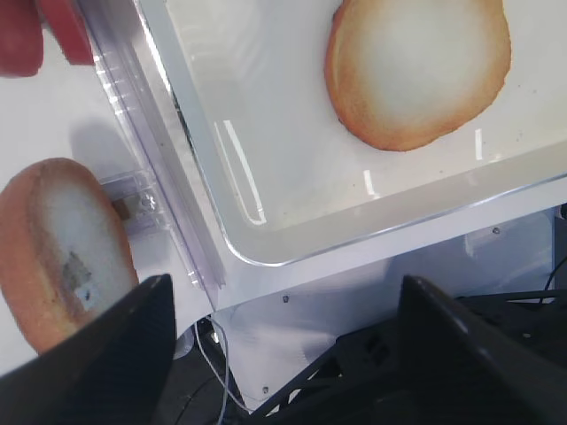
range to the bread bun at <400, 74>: 224 millimeters.
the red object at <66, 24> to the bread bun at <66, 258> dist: 85 millimeters.
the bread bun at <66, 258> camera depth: 168 millimeters.
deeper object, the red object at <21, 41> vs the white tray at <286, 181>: The white tray.
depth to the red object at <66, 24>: 144 millimeters.
